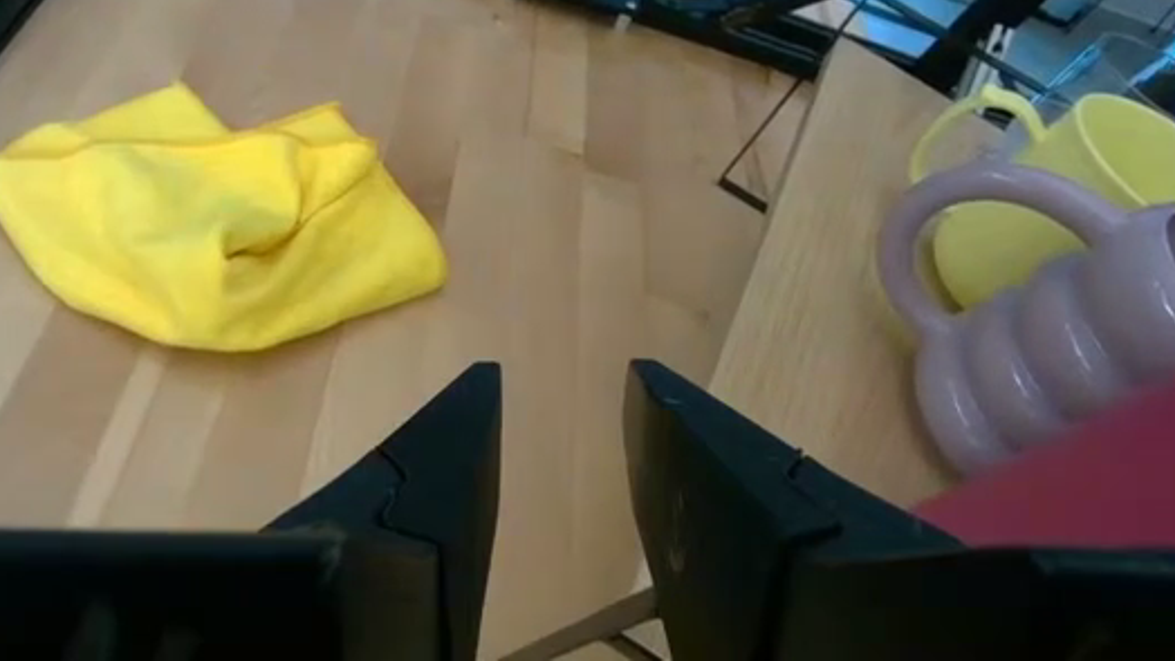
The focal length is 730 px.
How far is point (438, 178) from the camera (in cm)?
49.4
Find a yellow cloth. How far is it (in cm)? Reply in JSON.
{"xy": [218, 236], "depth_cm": 34.8}
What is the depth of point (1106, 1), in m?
2.969
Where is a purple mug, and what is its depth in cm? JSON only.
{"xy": [1090, 332], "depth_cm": 23.1}
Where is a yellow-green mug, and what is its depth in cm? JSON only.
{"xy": [976, 254], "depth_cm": 30.5}
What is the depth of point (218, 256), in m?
0.343
